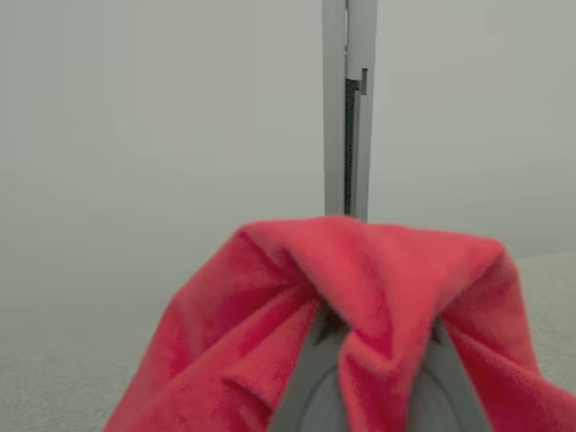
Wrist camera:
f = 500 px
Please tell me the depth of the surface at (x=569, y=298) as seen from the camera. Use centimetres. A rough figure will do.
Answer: 39 cm
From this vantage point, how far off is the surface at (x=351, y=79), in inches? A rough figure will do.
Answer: 27 in
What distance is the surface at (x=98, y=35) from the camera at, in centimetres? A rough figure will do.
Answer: 61 cm
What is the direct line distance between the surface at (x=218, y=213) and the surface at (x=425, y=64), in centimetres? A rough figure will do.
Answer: 36 cm
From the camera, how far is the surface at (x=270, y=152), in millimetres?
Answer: 708 mm
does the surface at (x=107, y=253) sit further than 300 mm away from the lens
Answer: Yes
